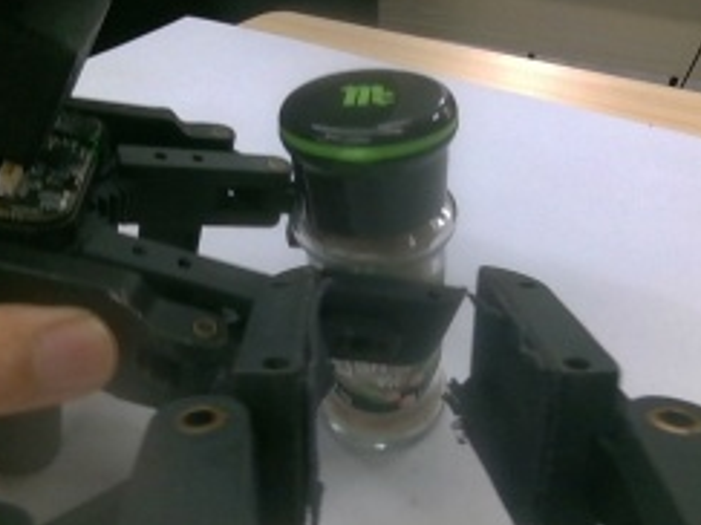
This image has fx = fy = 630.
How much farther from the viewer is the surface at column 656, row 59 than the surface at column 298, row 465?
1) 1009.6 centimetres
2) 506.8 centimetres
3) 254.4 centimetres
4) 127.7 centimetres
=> 4) 127.7 centimetres
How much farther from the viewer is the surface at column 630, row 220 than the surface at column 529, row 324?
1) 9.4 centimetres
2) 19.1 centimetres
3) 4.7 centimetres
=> 2) 19.1 centimetres
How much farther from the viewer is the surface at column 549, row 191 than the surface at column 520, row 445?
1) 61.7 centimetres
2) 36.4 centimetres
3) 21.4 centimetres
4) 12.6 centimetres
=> 3) 21.4 centimetres
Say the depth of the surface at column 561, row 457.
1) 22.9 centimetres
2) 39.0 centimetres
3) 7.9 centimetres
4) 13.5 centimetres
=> 3) 7.9 centimetres
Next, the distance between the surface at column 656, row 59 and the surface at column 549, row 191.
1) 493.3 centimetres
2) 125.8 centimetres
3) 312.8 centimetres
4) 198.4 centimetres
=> 2) 125.8 centimetres
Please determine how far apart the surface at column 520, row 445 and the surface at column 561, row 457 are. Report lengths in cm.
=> 0.8 centimetres.
